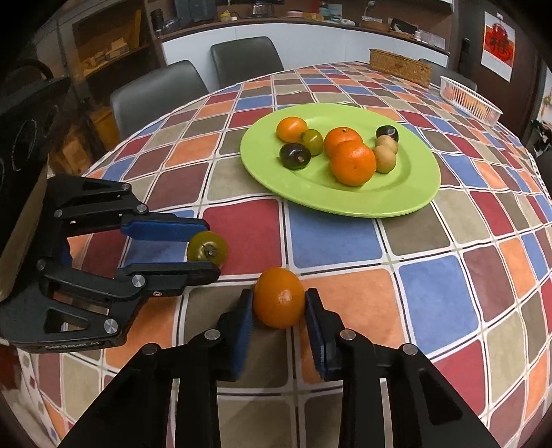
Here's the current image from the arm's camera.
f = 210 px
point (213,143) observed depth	0.25 m.
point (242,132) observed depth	0.26 m.
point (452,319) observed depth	0.11 m.
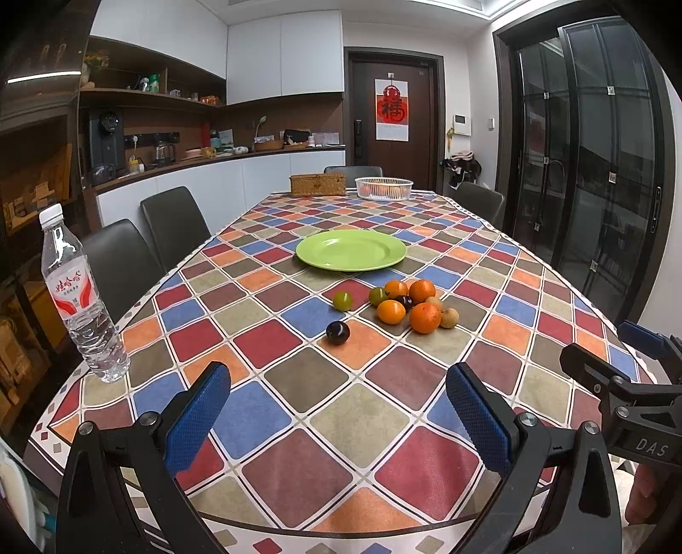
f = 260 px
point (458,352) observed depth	0.28 m.
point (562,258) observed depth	1.18 m.
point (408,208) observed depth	0.92 m.
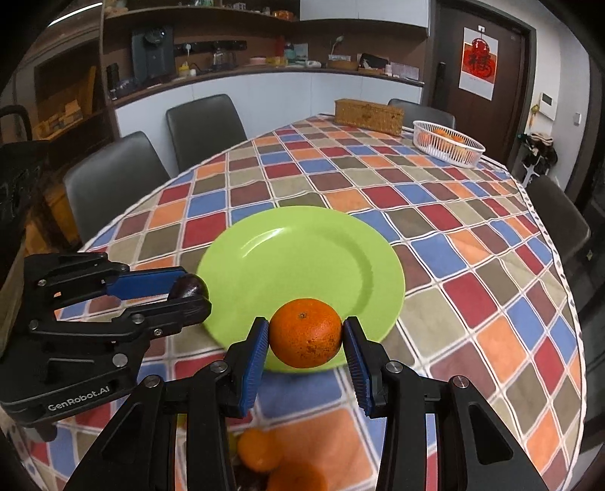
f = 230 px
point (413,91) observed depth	1.24 m.
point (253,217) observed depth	0.30 m.
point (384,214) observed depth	0.34 m.
